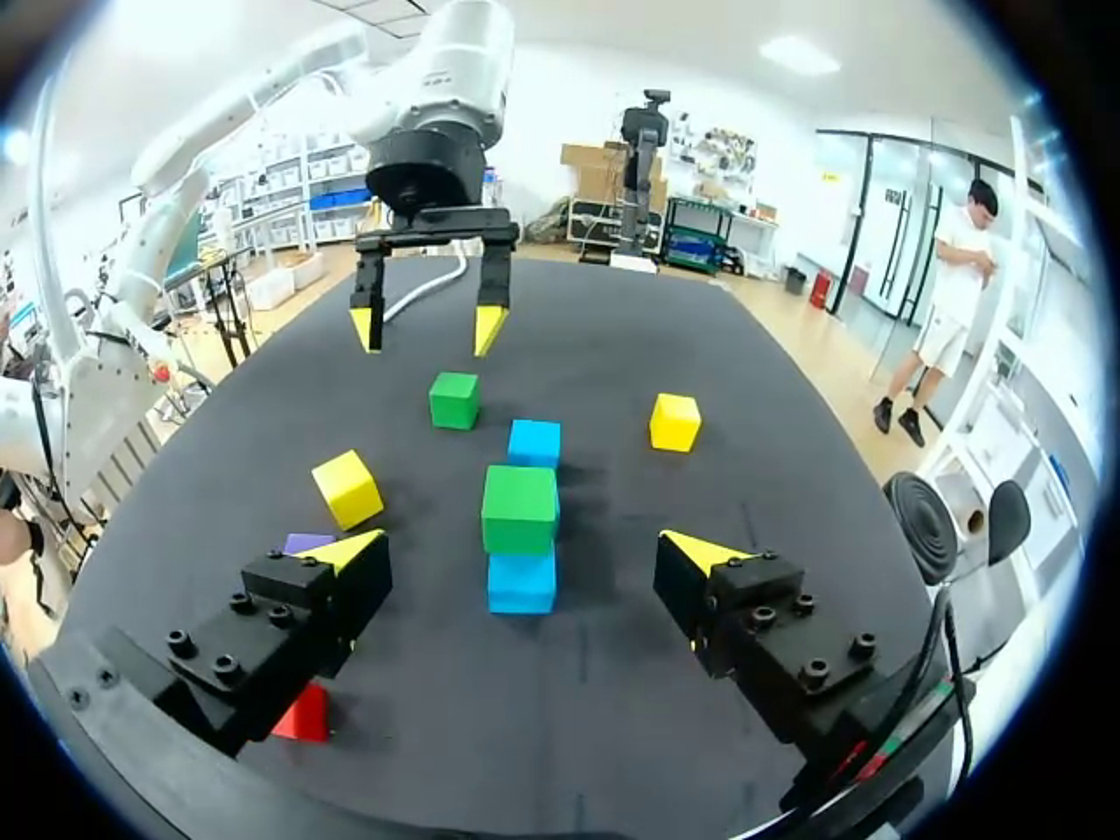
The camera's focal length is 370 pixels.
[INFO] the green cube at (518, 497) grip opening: 0.030 meters
